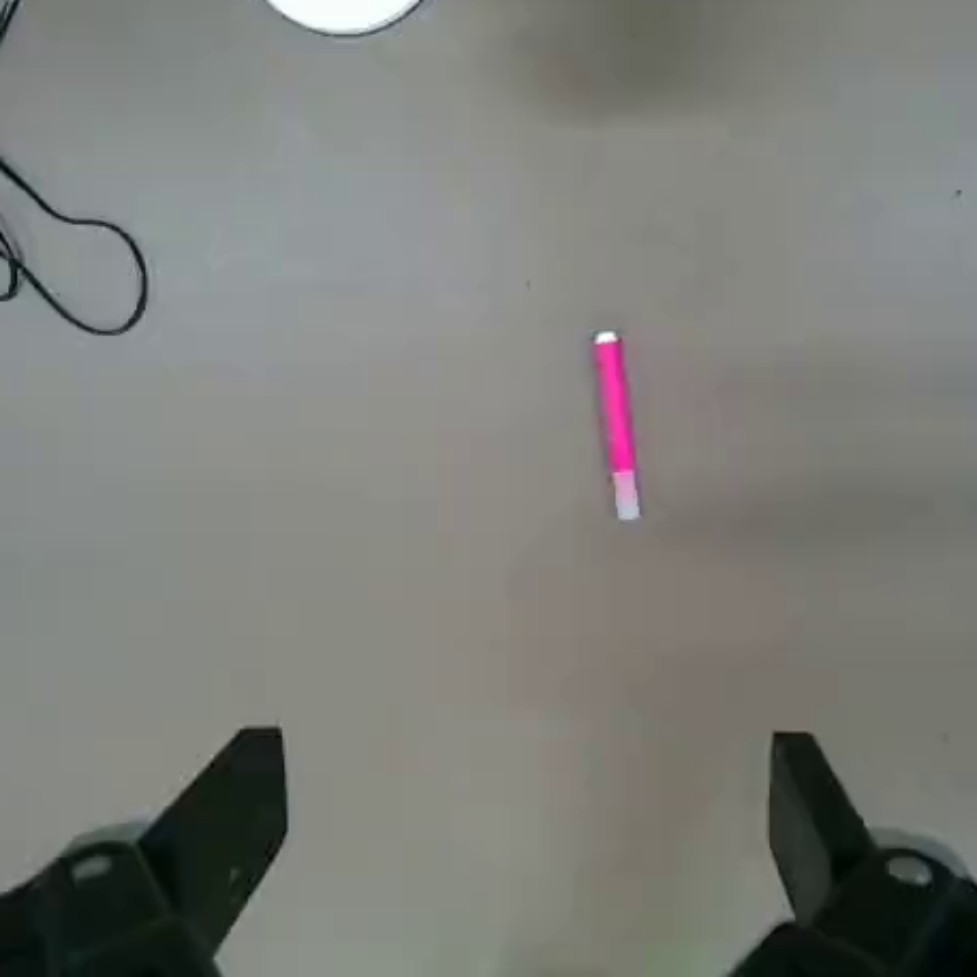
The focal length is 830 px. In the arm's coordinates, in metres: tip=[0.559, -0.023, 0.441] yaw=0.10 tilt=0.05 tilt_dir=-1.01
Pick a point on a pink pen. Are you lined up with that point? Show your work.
Pink pen: pixel (616, 424)
Going straight down, the gripper lands at: (561, 439)
Error right in the picture ~ 0.039 m
Error up in the picture ~ 0.012 m
Picture right, in the arm's axes = (cos(yaw), sin(yaw)) = (cos(0.10), sin(0.10)) = (0.995, 0.100)
Picture up, in the arm's axes = (-sin(yaw), cos(yaw)) = (-0.100, 0.995)
Move = error right * picture right + error up * picture up = 0.039 * (0.995, 0.100) + 0.012 * (-0.100, 0.995) = (0.038, 0.016) m
Goal = tip + move = (0.559, -0.023) + (0.038, 0.016) = (0.597, -0.007) m
Distance to move = sqrt(0.038**2 + 0.016**2) = 0.041 m
Lined up (within 0.02 m)? 0.041 >= 0.02, so no
